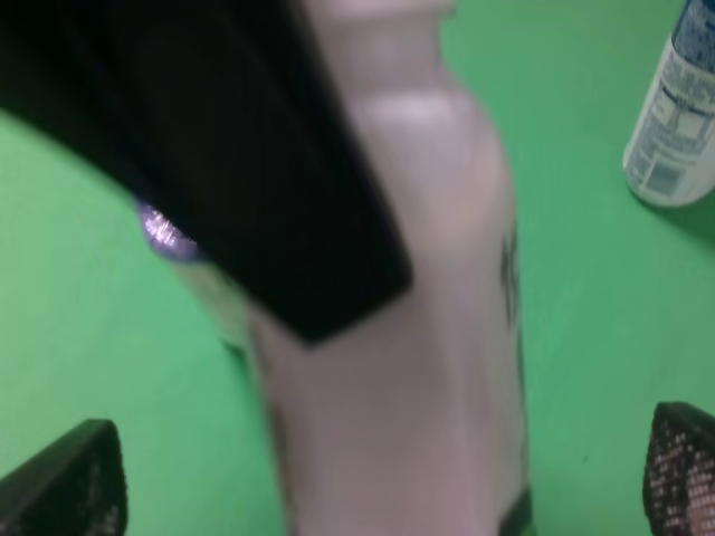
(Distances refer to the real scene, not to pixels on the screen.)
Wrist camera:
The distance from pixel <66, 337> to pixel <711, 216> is 36.3 cm.
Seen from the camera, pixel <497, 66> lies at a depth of 44.3 cm.
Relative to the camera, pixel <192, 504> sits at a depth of 32.7 cm.
